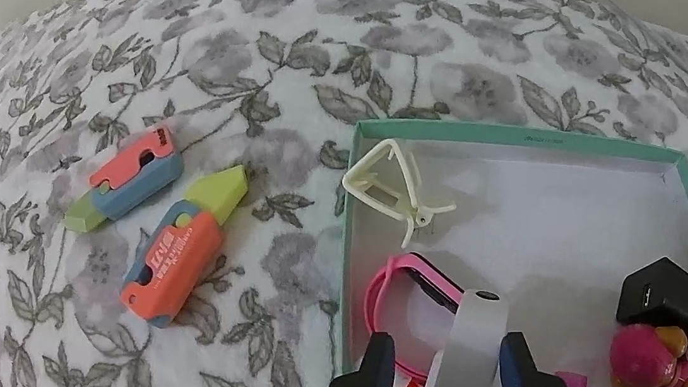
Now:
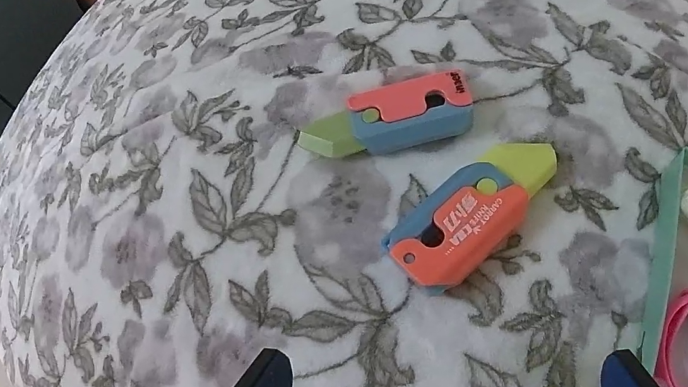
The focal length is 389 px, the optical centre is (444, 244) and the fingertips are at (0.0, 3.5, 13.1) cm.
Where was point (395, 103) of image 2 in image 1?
[119, 171]
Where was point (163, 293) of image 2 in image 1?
[8, 382]
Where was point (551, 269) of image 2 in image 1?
[255, 278]
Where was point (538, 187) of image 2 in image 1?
[230, 207]
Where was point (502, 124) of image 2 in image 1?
[206, 160]
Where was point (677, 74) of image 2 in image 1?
[379, 55]
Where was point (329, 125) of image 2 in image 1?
[81, 205]
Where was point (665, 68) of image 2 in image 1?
[365, 54]
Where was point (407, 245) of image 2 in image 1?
[130, 289]
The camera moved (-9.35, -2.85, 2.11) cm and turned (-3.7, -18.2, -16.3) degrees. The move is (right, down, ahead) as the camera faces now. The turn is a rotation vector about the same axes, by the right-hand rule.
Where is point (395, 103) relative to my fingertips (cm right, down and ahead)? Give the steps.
Same point in image 1: (119, 171)
Lens distortion: too large to triangulate
Depth: about 21.0 cm
Right of the camera: about -2.8 cm
Down from the camera: about -8.0 cm
Offset = (right, down, depth) - fingertips = (-2.8, -8.0, 21.0) - (0.0, 3.5, 13.1) = (-2.8, -11.5, 7.9) cm
Between the fingers? no
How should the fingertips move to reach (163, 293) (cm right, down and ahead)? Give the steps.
Same point in image 1: (8, 382)
Lens distortion: too large to triangulate
Depth: about 19.9 cm
Right of the camera: about -17.9 cm
Down from the camera: about 3.1 cm
Offset = (right, down, depth) - fingertips = (-17.9, 3.1, 19.9) - (0.0, 3.5, 13.1) = (-17.9, -0.4, 6.8) cm
Between the fingers? no
